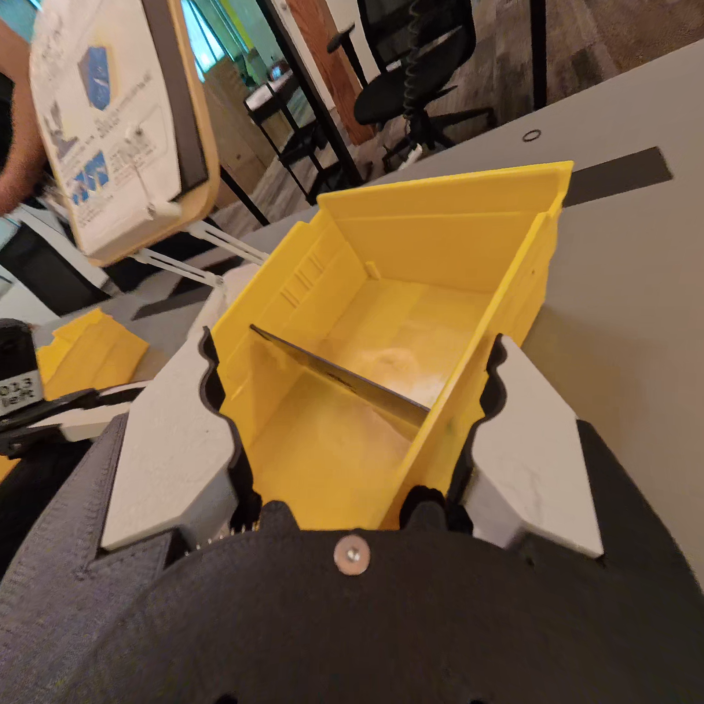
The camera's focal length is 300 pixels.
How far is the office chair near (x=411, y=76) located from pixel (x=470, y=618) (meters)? Estimated: 1.575 m.
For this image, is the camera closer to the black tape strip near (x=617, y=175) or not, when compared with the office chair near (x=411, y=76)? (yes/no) yes
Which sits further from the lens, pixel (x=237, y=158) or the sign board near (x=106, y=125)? Pixel (x=237, y=158), by depth.
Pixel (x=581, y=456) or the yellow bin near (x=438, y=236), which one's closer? Pixel (x=581, y=456), it seems.
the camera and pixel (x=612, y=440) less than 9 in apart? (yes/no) yes
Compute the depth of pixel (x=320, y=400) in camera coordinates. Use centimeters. Approximately 27.8 cm.
